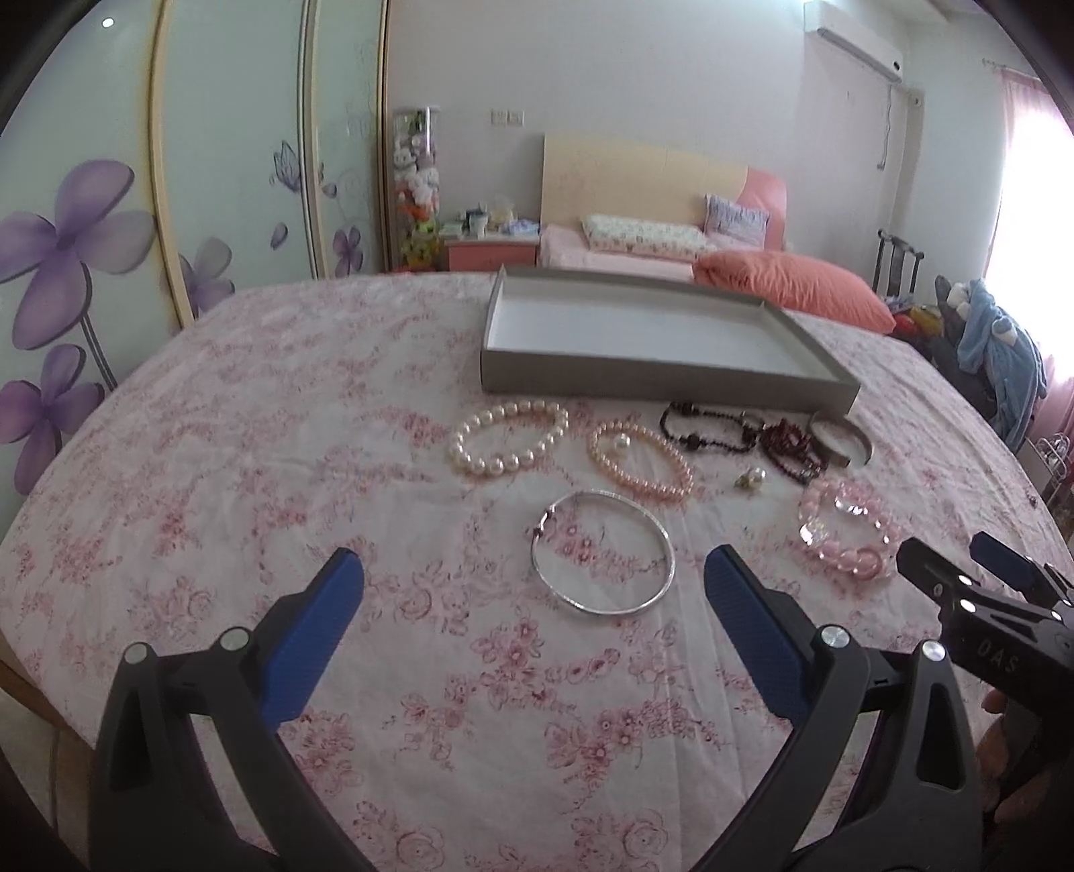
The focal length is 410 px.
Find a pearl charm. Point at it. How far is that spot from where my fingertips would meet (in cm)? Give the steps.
Where the fingertips would meet: at (534, 545), depth ≈ 13.1 cm
Pearl charm: at (501, 461), depth ≈ 23.1 cm
Ahead = object depth - fingertip depth = 23.1 - 13.1 = 10.0 cm
Right of the fingertips ≈ -1.9 cm
Down from the fingertips ≈ -2.1 cm
Total distance = √(ahead² + right² + down²) = √(10.0² + (-1.9)² + (-2.1)²) = 10.4 cm
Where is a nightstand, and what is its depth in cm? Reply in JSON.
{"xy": [490, 252], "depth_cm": 189.5}
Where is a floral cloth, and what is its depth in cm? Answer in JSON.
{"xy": [478, 725], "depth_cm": 12.5}
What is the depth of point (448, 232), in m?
1.905
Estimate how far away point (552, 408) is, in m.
0.271
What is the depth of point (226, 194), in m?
0.759
